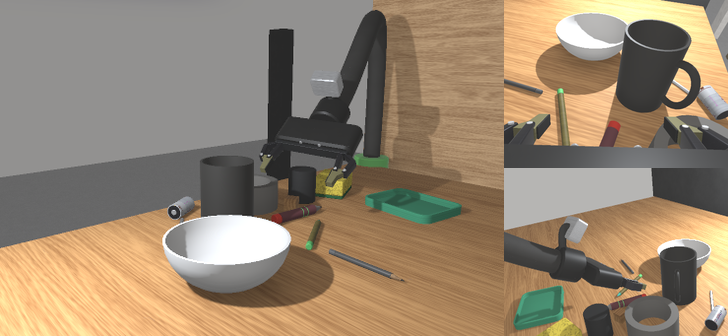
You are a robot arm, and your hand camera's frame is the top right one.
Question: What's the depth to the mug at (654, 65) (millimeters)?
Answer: 197 millimeters.

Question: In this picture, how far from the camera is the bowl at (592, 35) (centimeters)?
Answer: 39.0 centimeters.

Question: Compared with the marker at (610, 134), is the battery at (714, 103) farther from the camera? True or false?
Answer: True.

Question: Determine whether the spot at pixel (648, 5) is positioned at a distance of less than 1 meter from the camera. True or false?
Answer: True.

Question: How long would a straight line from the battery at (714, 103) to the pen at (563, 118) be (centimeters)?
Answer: 22.3 centimeters.

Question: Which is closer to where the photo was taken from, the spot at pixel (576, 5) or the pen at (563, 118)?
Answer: The pen at (563, 118).

